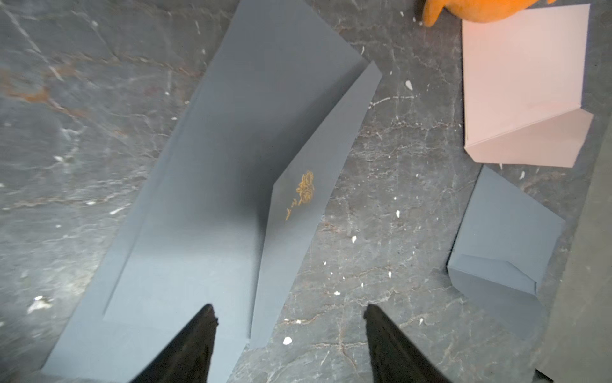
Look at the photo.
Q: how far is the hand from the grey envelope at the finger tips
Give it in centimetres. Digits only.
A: 8.8
